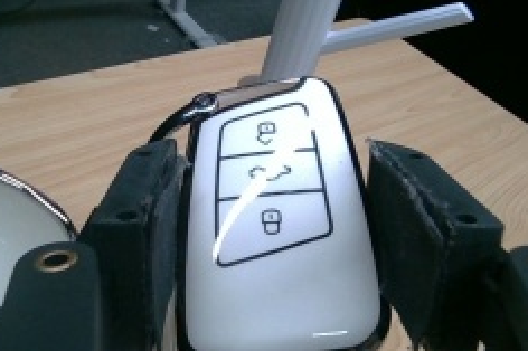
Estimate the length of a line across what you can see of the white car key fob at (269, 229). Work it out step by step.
Physical size ≈ 3.5 cm
Opposite edges: (182, 235), (365, 224)
Size in the image = √((365 - 182)² + (235 - 224)²) = 183 px
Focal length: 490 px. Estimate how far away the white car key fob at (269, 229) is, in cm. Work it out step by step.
Depth = focal length · physical size / size in the image = 490 · 3.5 / 183 = 9.4 cm
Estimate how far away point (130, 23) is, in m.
1.77
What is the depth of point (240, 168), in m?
0.10
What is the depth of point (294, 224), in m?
0.09
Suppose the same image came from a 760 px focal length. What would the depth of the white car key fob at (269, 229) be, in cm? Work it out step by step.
Depth = focal length · physical size / size in the image = 760 · 3.5 / 183 = 14.5 cm
